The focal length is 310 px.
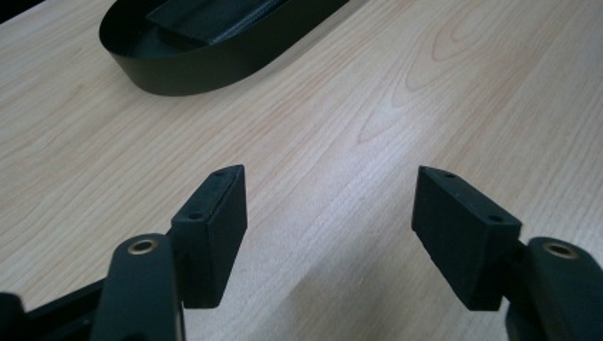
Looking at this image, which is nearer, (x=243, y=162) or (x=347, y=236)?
(x=347, y=236)

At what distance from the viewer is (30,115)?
0.238 metres

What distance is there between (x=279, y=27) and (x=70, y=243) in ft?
0.579

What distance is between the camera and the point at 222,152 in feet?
0.577

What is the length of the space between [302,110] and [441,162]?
82 millimetres

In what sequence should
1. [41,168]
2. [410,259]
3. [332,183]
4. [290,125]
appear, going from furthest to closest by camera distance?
[41,168], [290,125], [332,183], [410,259]

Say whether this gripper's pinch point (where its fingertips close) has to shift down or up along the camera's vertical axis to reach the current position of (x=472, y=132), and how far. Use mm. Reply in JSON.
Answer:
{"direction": "up", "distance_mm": 26}

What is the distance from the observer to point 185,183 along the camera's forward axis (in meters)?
0.168

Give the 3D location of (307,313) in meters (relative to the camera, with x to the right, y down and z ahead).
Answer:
(0.002, 0.055, 0.119)

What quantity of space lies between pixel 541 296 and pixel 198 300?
7.1 centimetres

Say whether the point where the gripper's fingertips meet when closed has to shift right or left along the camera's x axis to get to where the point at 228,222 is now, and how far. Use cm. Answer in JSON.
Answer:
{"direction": "left", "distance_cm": 2.9}

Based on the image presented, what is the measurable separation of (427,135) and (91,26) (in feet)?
1.132

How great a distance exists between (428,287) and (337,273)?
0.035 m

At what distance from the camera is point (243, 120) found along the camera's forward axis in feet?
0.615

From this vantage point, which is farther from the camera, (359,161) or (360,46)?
(360,46)

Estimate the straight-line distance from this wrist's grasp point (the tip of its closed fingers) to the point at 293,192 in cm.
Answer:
4.0

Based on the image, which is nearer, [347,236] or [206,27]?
[347,236]

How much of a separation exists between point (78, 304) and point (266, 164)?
112mm

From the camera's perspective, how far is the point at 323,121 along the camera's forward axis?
17.4 centimetres

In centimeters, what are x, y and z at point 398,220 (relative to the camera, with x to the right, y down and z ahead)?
(4.2, 2.2, 13.3)

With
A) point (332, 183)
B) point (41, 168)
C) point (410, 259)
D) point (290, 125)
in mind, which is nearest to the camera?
point (410, 259)

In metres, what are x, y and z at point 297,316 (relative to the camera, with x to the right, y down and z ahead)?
(-0.001, 0.056, 0.119)

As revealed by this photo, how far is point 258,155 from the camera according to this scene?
0.556ft

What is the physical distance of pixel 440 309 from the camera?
0.364 feet

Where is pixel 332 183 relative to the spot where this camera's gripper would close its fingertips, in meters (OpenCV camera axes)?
(0.005, -0.001, 0.036)

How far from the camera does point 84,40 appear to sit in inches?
11.65

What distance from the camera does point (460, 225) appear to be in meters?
0.076
